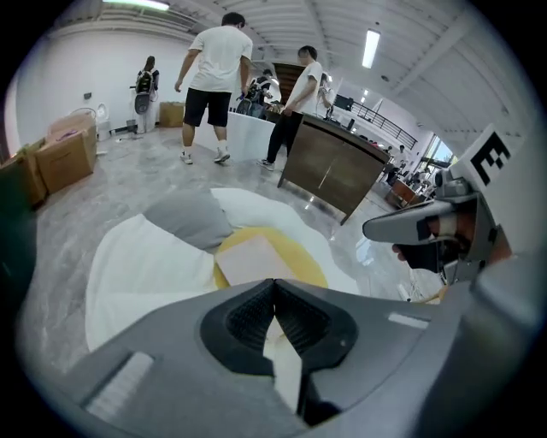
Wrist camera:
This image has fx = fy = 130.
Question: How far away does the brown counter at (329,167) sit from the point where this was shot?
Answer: 0.978 m

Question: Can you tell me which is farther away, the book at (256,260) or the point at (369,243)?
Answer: the point at (369,243)

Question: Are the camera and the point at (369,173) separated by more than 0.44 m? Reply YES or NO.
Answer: YES

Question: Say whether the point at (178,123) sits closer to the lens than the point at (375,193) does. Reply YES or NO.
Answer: YES

